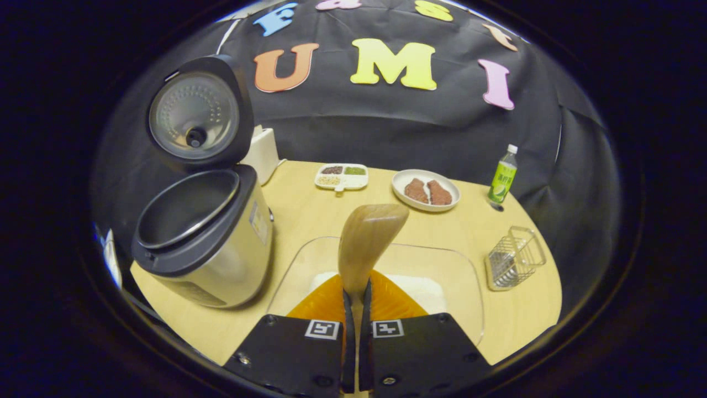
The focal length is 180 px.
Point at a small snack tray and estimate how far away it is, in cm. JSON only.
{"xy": [339, 176], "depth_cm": 54.4}
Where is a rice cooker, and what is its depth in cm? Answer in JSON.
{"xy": [224, 227], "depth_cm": 14.3}
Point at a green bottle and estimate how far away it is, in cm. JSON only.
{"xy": [499, 180], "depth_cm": 38.1}
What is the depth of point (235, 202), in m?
0.172
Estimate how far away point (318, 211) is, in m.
0.415
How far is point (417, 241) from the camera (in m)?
0.335
